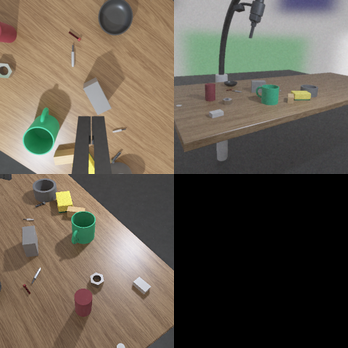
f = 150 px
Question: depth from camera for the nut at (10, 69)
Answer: 40.4 centimeters

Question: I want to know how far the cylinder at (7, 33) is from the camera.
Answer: 35.6 centimeters

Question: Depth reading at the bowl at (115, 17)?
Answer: 39.2 centimeters

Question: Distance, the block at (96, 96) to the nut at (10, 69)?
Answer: 23.9 centimeters

